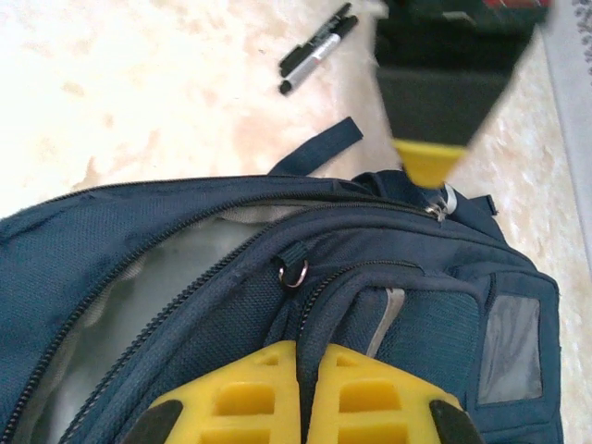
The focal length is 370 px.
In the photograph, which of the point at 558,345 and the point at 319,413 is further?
the point at 558,345

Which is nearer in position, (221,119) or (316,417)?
(316,417)

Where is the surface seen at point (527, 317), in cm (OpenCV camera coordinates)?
(17.9, 7.1, 27.8)

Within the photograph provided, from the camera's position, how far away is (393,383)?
0.228 feet

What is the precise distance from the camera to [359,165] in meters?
0.345

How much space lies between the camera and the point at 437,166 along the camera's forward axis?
0.181m

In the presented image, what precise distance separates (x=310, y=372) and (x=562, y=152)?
2.124ft

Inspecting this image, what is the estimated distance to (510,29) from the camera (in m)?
0.123

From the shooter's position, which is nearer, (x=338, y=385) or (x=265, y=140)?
(x=338, y=385)

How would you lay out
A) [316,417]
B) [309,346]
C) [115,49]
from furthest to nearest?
[115,49], [309,346], [316,417]

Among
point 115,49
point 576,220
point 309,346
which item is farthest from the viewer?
point 576,220

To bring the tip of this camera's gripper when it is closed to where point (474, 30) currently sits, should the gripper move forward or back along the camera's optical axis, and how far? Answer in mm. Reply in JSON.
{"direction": "forward", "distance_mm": 37}

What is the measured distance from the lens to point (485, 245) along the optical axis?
0.803 ft

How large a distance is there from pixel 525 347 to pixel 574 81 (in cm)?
54.1

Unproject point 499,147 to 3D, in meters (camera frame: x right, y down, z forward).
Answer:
(0.267, -0.103, 0.472)

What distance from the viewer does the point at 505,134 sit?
0.486 m

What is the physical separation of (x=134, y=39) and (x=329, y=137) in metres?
0.173

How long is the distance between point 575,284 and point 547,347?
0.843ft

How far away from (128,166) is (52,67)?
3.14 inches

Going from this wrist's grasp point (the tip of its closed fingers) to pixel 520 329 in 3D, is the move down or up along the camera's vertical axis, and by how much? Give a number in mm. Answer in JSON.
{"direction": "down", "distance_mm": 43}

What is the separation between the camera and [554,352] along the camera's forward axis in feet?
0.960

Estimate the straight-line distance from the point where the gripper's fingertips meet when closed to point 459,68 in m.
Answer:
0.132

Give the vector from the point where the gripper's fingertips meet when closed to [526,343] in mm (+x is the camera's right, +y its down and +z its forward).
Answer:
(177, 55, 183)

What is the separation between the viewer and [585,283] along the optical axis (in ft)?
1.613

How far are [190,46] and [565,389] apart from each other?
52.7cm

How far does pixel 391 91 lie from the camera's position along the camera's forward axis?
16.4 centimetres

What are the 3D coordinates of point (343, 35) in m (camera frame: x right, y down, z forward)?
(0.049, -0.195, 0.370)
